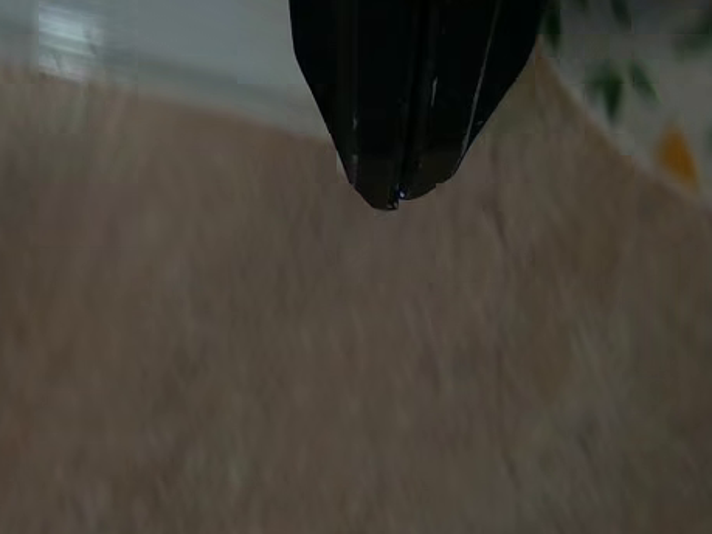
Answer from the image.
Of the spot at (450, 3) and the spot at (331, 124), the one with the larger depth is the spot at (331, 124).
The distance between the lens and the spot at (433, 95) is 75 mm.
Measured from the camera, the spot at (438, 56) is 70 mm away.
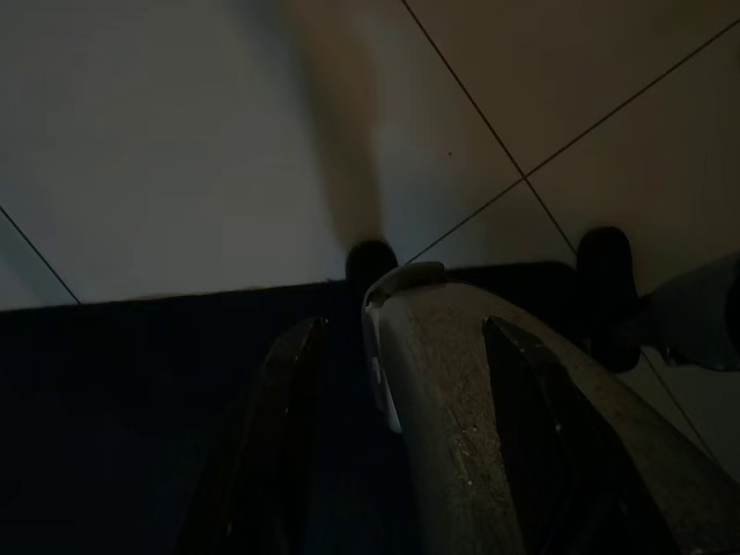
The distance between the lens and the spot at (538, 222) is 589 mm.
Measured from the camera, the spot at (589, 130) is 569 mm away.
